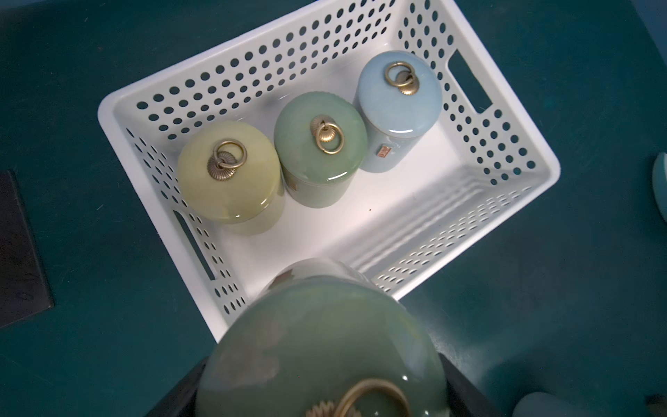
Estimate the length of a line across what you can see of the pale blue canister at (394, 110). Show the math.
True span ≈ 7.3 cm
Opposite edges: (361, 114), (441, 106)
Span in pixels = √((441 - 361)² + (114 - 106)²) = 80 px
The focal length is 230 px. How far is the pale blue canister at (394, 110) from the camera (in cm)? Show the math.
Depth = focal length × true span / span in pixels = 230 × 7.3 / 80 = 21.0 cm
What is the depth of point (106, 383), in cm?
22.9
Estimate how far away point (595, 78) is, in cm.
34.7
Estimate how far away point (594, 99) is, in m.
0.342
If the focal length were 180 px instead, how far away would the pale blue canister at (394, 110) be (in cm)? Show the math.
Depth = focal length × true span / span in pixels = 180 × 7.3 / 80 = 16.4 cm
